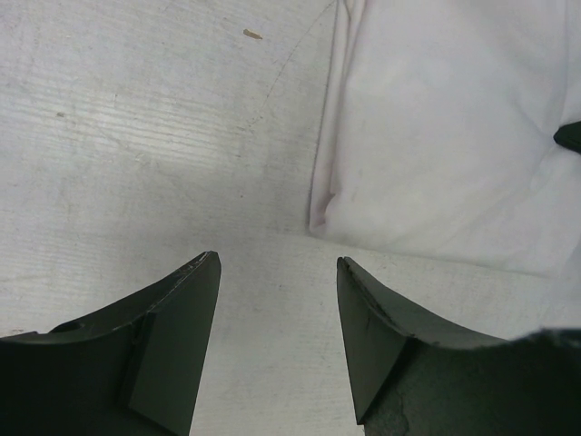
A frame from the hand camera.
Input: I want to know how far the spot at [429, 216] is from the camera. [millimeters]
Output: The camera depth at the spot at [429, 216] is 294 mm.
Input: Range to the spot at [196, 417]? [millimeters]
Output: The spot at [196, 417] has a depth from the camera of 254 mm.
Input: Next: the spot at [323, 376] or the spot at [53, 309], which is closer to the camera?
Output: Depth-wise, of the spot at [323, 376] and the spot at [53, 309], the nearer is the spot at [53, 309].
